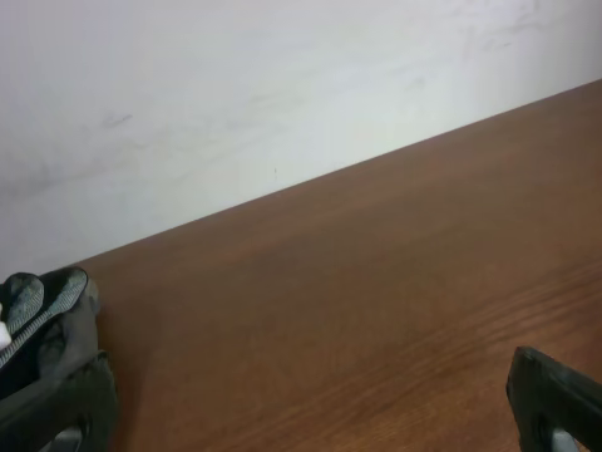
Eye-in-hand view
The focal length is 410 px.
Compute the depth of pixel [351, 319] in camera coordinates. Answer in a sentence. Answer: It's about 14.2 inches away.
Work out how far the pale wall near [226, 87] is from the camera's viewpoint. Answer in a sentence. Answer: I'd say 22.3 inches.
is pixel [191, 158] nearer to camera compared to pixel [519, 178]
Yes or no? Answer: No.
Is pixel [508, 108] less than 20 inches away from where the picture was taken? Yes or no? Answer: No.
